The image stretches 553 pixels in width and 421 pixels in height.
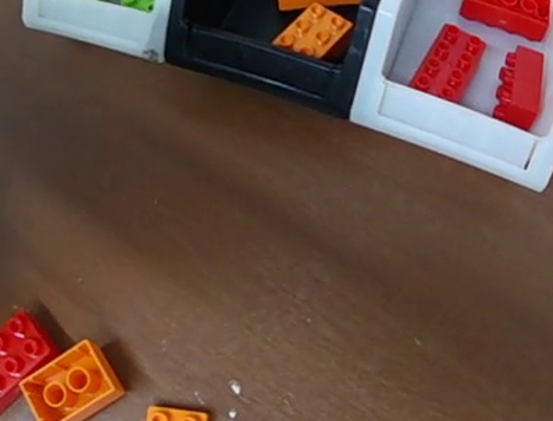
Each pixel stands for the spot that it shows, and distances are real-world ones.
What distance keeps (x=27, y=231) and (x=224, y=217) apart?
126 mm

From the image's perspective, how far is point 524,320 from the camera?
0.30 meters

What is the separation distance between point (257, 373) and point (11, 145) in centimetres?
22.2

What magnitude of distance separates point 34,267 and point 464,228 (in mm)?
257

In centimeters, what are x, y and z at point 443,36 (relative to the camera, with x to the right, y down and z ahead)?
(10.8, -11.2, 35.3)

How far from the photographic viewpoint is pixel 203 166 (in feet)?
1.15

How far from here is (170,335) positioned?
0.31 m

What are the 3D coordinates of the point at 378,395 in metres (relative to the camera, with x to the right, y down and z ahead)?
(0.053, 0.097, 0.293)

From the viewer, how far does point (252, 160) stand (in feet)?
1.14

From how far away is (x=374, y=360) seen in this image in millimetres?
300

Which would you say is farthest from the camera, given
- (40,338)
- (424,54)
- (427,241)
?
(424,54)

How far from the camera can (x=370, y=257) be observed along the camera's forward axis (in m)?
0.32

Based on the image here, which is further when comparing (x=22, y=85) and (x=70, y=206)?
(x=22, y=85)

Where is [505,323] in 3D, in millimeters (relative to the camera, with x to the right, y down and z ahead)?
(127, 63, 303)

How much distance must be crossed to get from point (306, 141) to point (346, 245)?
0.07m

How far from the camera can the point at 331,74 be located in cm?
31.8

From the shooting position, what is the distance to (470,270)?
1.036ft

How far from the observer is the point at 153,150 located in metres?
0.35

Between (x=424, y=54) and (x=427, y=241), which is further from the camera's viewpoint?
(x=424, y=54)

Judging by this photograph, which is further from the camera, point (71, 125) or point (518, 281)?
point (71, 125)

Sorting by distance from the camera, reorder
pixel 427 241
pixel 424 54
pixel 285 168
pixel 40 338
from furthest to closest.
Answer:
1. pixel 424 54
2. pixel 285 168
3. pixel 427 241
4. pixel 40 338

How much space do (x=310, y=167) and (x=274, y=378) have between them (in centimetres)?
12.5

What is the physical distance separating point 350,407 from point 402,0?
21.7 cm
